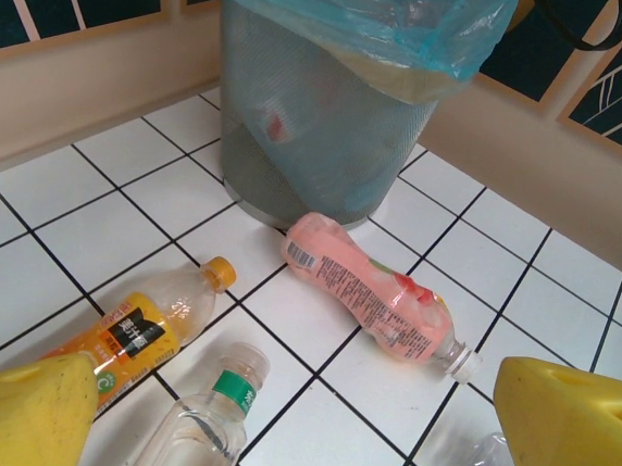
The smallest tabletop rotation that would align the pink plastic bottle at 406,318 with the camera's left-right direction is 39 deg.
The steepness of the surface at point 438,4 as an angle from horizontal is 68 deg.
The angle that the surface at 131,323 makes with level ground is 10 deg.
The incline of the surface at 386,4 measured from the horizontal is 70 deg.
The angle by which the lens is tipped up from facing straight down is 42 deg.
